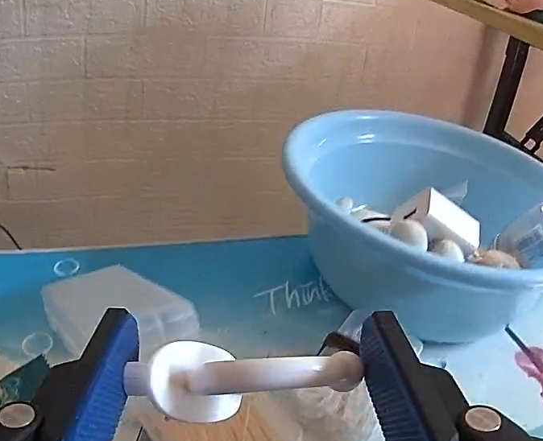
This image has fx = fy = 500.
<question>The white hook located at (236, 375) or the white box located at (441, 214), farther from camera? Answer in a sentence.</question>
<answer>Comparing how far the white hook located at (236, 375) and the white box located at (441, 214) are from the camera, the farther is the white box.</answer>
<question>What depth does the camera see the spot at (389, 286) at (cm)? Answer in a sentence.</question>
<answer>Measured from the camera, the spot at (389, 286) is 29.9 cm away.</answer>
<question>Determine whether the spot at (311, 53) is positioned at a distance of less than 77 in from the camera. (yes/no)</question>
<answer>Yes.</answer>
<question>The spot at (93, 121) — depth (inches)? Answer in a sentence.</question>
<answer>From the viewpoint of this photo, the spot at (93, 121) is 31.3 in away.</answer>
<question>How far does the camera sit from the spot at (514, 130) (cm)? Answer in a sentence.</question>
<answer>The z-distance from the camera to the spot at (514, 130) is 98.2 cm.</answer>
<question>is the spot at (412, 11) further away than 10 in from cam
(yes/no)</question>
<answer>Yes.</answer>
